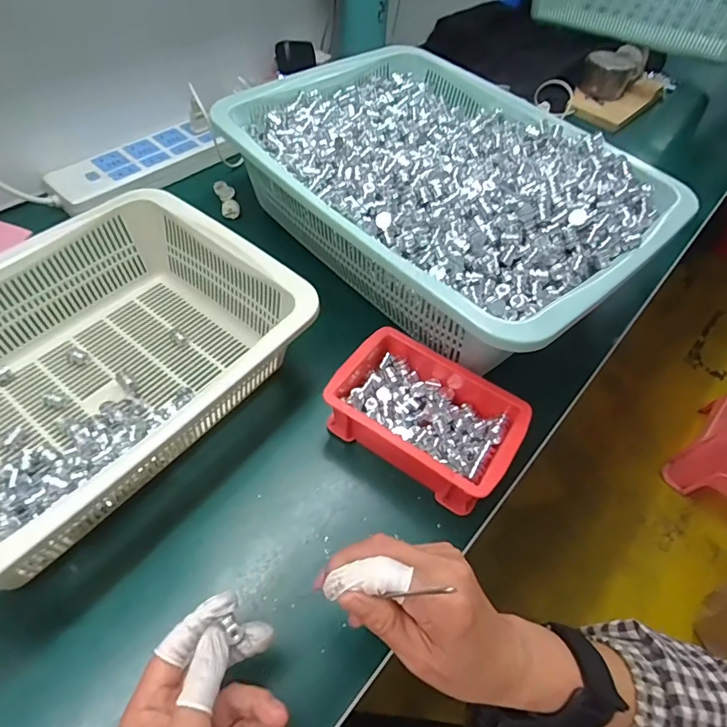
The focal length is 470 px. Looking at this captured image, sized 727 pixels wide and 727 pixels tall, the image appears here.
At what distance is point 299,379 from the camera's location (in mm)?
469

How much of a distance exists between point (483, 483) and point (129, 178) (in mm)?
525

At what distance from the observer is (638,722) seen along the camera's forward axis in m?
0.287

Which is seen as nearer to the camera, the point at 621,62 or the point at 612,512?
the point at 621,62

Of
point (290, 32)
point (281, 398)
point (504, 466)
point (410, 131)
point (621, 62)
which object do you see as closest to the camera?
point (504, 466)

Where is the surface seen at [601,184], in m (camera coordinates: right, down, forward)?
(0.214, -0.161, 0.425)

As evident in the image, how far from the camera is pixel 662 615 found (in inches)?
47.53

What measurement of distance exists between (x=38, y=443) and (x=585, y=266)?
47.3 cm

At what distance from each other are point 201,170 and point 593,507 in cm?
122.2

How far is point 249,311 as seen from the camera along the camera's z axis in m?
0.455

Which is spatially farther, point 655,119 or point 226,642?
point 655,119

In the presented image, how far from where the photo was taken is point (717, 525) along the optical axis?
49.51 inches

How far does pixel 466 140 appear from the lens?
580mm

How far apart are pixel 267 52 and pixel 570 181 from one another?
557mm

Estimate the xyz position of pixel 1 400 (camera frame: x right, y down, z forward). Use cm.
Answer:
(-31.2, 3.2, 40.6)

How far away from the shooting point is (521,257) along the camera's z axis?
1.318 ft

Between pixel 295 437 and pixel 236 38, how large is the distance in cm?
69.7

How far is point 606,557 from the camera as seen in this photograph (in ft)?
4.091

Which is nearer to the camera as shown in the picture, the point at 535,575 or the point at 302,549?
the point at 302,549

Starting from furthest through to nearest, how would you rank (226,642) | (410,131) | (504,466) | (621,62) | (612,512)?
(612,512), (621,62), (410,131), (504,466), (226,642)

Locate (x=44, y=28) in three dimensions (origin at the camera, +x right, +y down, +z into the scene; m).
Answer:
(-0.455, -0.479, 0.674)

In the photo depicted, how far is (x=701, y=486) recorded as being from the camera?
1.263 meters

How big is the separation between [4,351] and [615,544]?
1.372 metres
